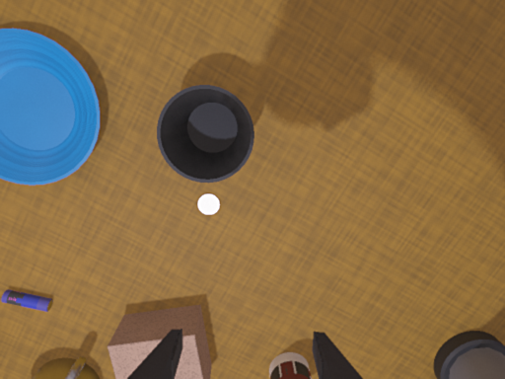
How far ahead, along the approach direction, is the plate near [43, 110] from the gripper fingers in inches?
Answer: 8.7 in
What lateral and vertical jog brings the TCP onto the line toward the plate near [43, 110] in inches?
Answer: left: 8.2 in and up: 4.0 in
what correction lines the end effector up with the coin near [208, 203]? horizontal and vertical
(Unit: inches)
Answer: left: 1.8 in and up: 0.1 in
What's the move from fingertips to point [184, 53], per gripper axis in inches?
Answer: left: 2.5 in, up: 6.1 in and forward: 9.0 in
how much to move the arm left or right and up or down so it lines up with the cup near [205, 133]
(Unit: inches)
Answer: left: 1.8 in and up: 3.1 in
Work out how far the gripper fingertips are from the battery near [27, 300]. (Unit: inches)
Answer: 13.5 in
